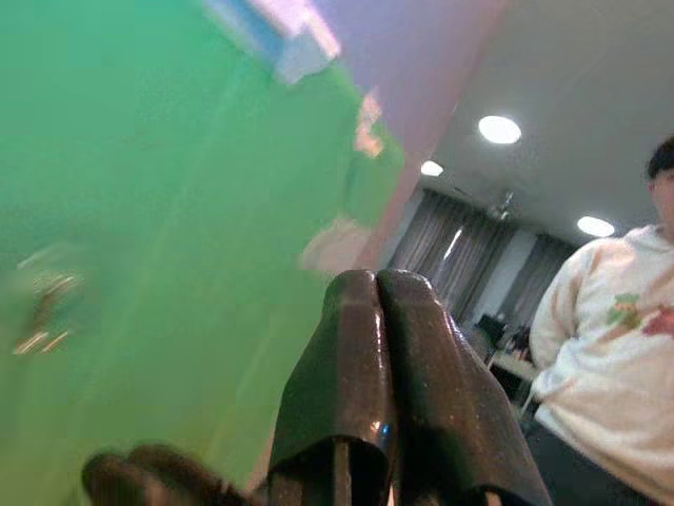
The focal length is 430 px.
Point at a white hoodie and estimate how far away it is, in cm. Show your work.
Location: (602, 331)
Edges: (602, 239), (602, 466)
Apparent size = 466 - 239 = 227 px
Physical size ≈ 46.9 cm
Depth = focal length × physical size / apparent size = 430 × 46.9 / 227 = 88.8 cm
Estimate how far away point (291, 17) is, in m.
0.229
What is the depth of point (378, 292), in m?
0.083
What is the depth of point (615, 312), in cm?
87.8
